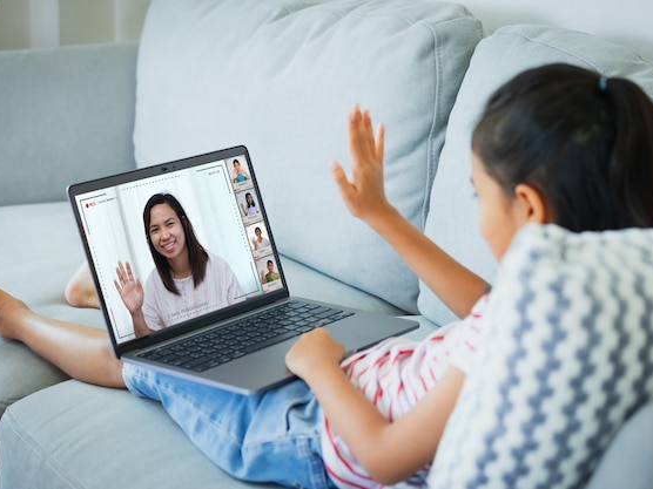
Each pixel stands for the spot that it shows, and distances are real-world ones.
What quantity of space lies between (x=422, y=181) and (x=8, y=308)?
712 millimetres

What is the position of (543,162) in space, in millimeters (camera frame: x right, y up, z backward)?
(206, 78, -902)

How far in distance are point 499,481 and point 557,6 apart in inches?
46.6

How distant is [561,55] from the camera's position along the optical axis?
55.3 inches

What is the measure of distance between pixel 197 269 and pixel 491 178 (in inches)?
22.3

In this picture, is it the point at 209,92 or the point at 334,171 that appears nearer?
the point at 334,171

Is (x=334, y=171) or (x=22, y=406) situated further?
(x=22, y=406)

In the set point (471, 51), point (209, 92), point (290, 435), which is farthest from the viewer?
point (209, 92)

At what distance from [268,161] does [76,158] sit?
62 cm

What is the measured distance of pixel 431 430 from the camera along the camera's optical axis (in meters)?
0.94

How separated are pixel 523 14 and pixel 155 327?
0.98m

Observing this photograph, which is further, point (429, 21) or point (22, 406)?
point (429, 21)

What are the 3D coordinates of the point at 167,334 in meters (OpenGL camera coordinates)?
(-0.23, -0.13, -1.34)

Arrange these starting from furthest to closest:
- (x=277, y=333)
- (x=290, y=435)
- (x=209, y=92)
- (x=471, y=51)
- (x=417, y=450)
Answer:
1. (x=209, y=92)
2. (x=471, y=51)
3. (x=277, y=333)
4. (x=290, y=435)
5. (x=417, y=450)

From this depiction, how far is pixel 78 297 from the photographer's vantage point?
166 cm

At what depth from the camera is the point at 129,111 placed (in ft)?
7.40

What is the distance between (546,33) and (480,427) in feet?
2.83

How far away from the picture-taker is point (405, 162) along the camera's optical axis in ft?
5.24

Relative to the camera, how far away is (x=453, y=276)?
4.07 feet

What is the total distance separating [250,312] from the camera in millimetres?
1441

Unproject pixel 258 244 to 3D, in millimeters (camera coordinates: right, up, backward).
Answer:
(-106, 0, -1483)

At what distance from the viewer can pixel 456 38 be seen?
5.22 ft

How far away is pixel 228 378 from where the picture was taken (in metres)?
1.18
